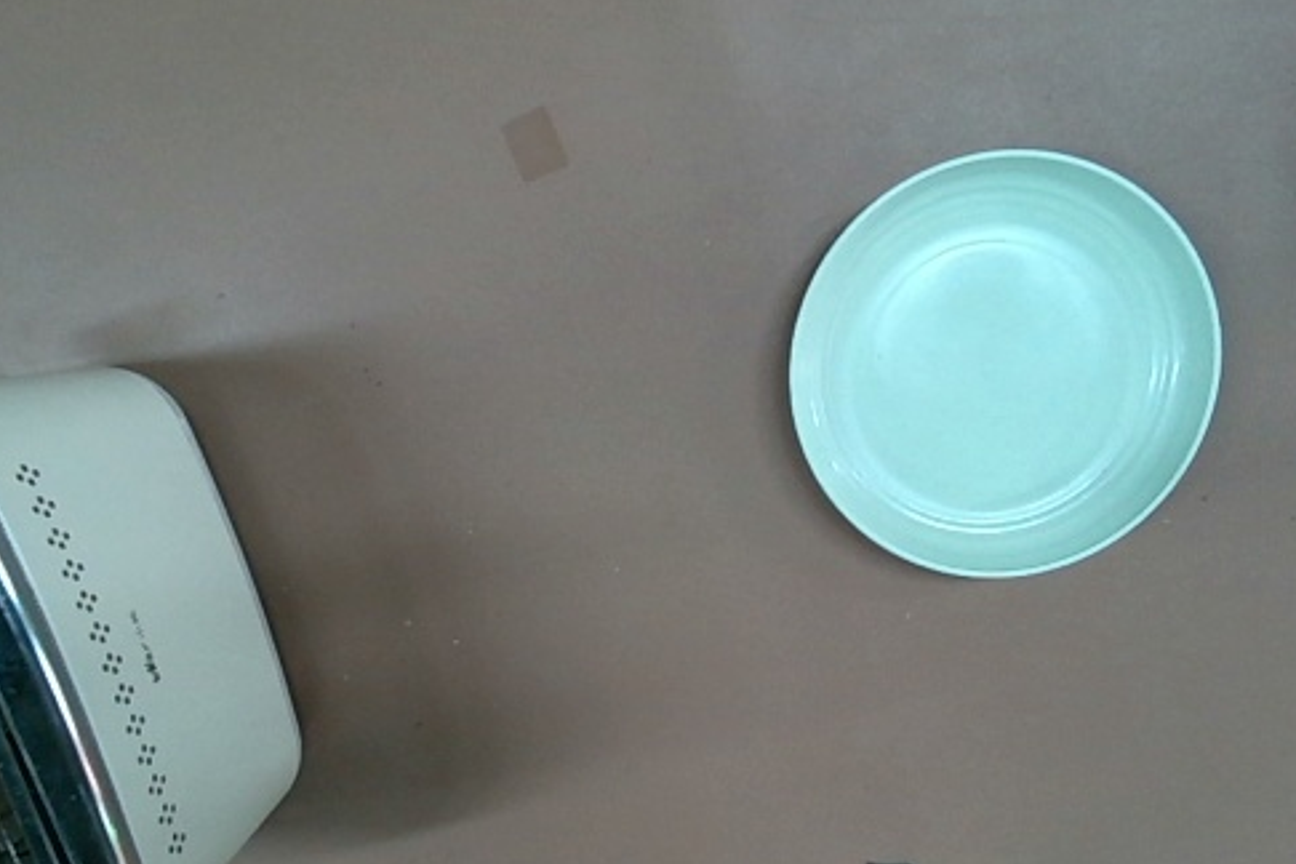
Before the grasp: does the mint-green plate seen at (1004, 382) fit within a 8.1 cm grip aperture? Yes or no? no
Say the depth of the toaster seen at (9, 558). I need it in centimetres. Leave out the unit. 36.8
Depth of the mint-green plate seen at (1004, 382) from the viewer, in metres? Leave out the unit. 0.500
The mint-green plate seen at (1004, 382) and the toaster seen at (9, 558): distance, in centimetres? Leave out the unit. 43.2
